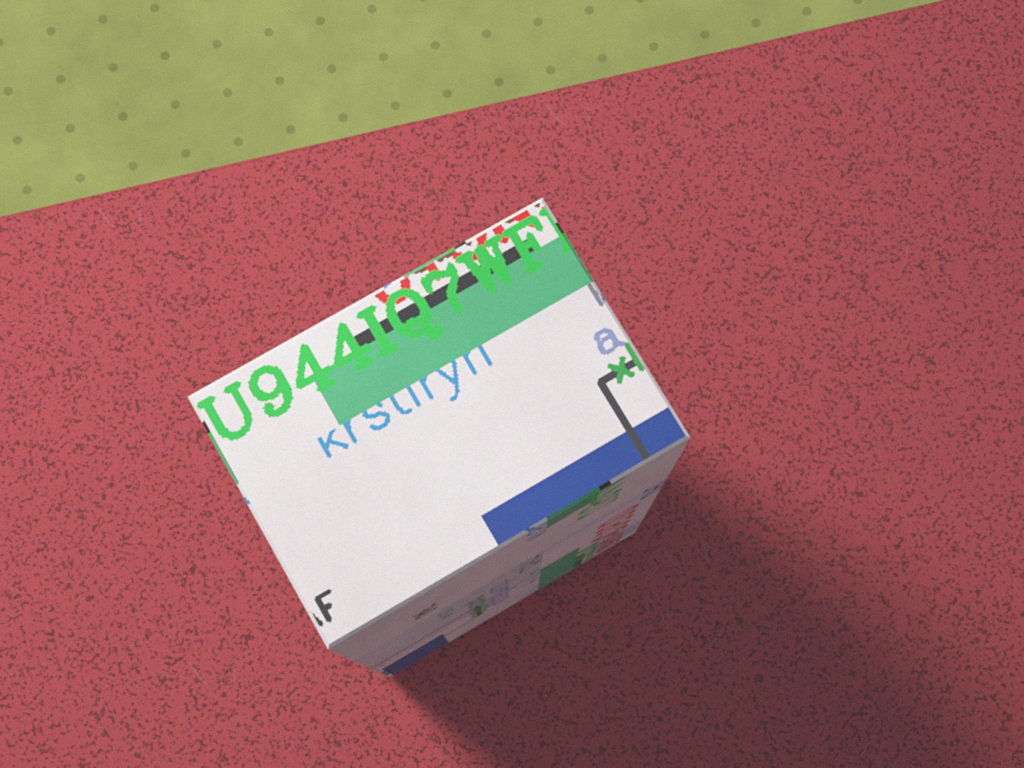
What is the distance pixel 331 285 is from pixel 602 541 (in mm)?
134

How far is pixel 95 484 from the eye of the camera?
1.809ft

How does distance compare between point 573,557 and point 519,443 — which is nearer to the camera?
point 519,443

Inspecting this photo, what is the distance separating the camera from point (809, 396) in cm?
55.7

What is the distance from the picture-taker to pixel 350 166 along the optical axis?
0.57m

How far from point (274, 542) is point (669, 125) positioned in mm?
266

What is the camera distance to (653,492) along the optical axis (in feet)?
1.47

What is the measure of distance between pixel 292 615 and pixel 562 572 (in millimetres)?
89

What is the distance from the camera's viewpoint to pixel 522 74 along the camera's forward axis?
49.90 inches

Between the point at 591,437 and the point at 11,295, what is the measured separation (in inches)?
10.71

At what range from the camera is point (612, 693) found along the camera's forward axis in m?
0.54

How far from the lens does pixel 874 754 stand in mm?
533

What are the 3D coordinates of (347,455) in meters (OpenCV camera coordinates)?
(-0.037, 0.016, 0.371)

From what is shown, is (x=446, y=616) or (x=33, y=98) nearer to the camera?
(x=446, y=616)

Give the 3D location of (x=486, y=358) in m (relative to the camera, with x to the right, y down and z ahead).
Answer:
(-0.006, -0.006, 0.375)

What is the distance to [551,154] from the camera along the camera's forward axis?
0.57m

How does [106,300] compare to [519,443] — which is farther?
[106,300]
